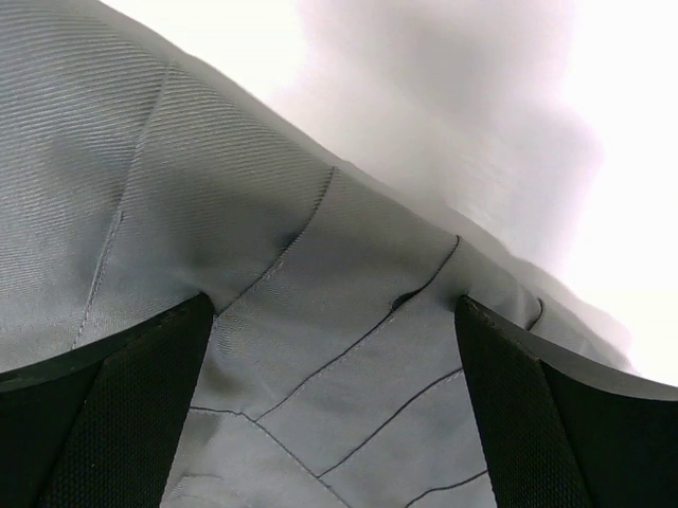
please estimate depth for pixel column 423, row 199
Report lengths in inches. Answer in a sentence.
The z-distance from the camera to pixel column 423, row 199 is 5.4 in.
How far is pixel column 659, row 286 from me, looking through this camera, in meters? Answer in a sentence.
From the lens, pixel column 659, row 286 is about 0.167 m away.
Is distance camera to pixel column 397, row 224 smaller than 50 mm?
no
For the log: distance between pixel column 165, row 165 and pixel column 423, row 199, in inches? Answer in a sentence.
The distance of pixel column 165, row 165 from pixel column 423, row 199 is about 3.1 in.
